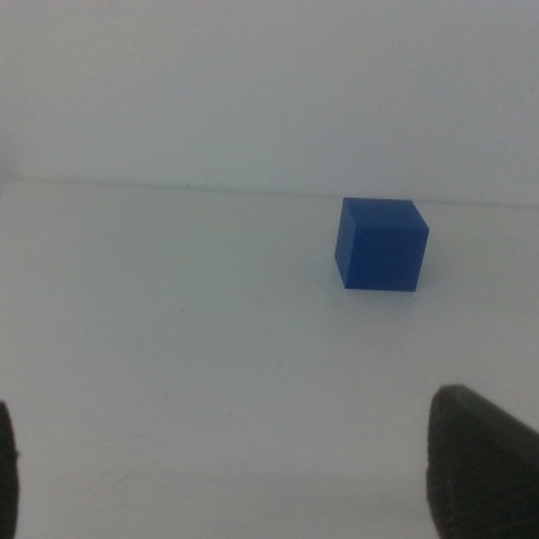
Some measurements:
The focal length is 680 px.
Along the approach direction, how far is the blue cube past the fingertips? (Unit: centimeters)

About 34 centimetres, forward only.

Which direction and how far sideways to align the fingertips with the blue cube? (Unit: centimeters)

For the blue cube: 12 centimetres to the right.

